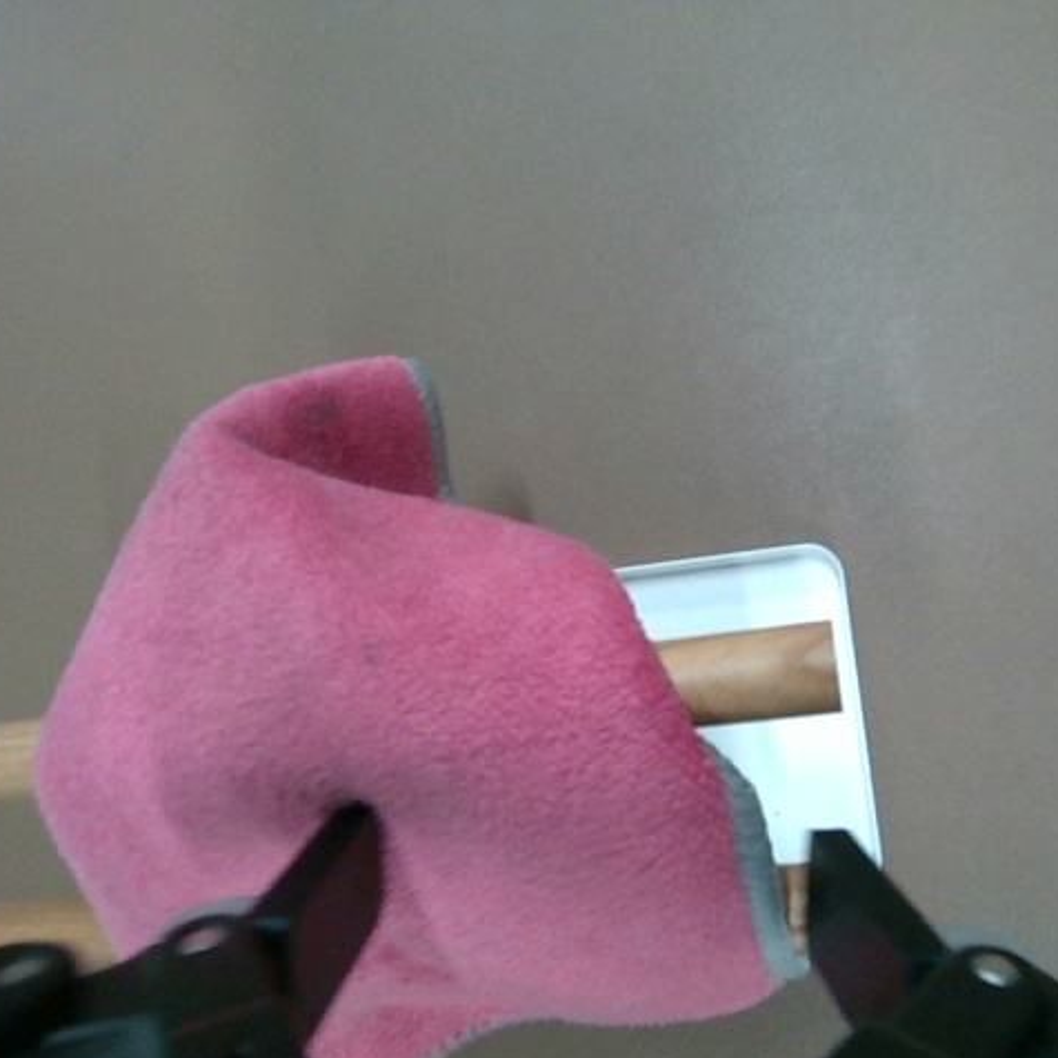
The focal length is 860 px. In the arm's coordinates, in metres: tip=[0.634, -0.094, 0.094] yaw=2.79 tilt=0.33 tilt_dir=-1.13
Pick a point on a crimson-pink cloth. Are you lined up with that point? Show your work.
Crimson-pink cloth: at (316, 634)
Spot straight below the gripper: (597, 868)
Gap right in the picture: about -0.032 m
Gap up in the picture: about 0.044 m
Picture right, in the arm's axes = (cos(yaw), sin(yaw)) = (cos(2.79), sin(2.79)) = (-0.939, 0.344)
Picture up, in the arm's axes = (-sin(yaw), cos(yaw)) = (-0.344, -0.939)
Move = gap right * picture right + gap up * picture up = -0.032 * (-0.939, 0.344) + 0.044 * (-0.344, -0.939) = (0.015, -0.052) m
New position = tip + move = (0.634, -0.094) + (0.015, -0.052) = (0.649, -0.146) m
Length of the move = sqrt(0.015^2 + (-0.052)^2) = 0.054 m
Lined up (within 0.02 m)? 0.054 >= 0.02, so no
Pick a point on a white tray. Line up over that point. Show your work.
White tray: at (805, 765)
Spot straight below the gripper: (597, 868)
Gap right in the picture: about 0.033 m
Gap up in the picture: about 0.009 m
Picture right, in the arm's axes = (cos(yaw), sin(yaw)) = (cos(2.79), sin(2.79)) = (-0.939, 0.344)
Picture up, in the arm's axes = (-sin(yaw), cos(yaw)) = (-0.344, -0.939)
Move = gap right * picture right + gap up * picture up = 0.033 * (-0.939, 0.344) + 0.009 * (-0.344, -0.939) = (-0.034, 0.003) m
New position = tip + move = (0.634, -0.094) + (-0.034, 0.003) = (0.600, -0.091) m
Length of the move = sqrt((-0.034)^2 + 0.003^2) = 0.034 m
Lined up already (within 0.02 m)? 0.034 >= 0.02, so no
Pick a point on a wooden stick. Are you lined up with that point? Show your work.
Wooden stick: at (750, 676)
Spot straight below the gripper: (597, 868)
Gap right in the picture: about 0.033 m
Gap up in the picture: about 0.037 m
Picture right, in the arm's axes = (cos(yaw), sin(yaw)) = (cos(2.79), sin(2.79)) = (-0.939, 0.344)
Picture up, in the arm's axes = (-sin(yaw), cos(yaw)) = (-0.344, -0.939)
Move = gap right * picture right + gap up * picture up = 0.033 * (-0.939, 0.344) + 0.037 * (-0.344, -0.939) = (-0.044, -0.023) m
New position = tip + move = (0.634, -0.094) + (-0.044, -0.023) = (0.590, -0.117) m
Length of the move = sqrt((-0.044)^2 + (-0.023)^2) = 0.050 m
Lined up (within 0.02 m)? 0.050 >= 0.02, so no
